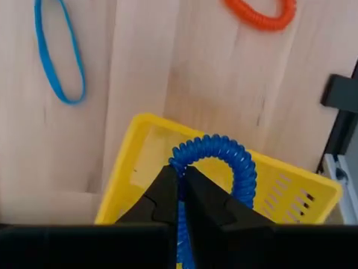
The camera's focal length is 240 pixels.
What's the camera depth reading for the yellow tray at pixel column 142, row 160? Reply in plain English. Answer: Around 207 millimetres.
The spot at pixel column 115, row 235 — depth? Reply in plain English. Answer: About 34 millimetres from the camera.
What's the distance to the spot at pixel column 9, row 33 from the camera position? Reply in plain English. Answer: About 166 millimetres.
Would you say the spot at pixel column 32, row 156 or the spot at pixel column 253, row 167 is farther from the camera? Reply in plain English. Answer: The farther one is the spot at pixel column 32, row 156.
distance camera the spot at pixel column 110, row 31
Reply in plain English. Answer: 175 millimetres or so.
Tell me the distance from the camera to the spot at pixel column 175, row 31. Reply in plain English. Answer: Roughly 181 millimetres from the viewpoint.
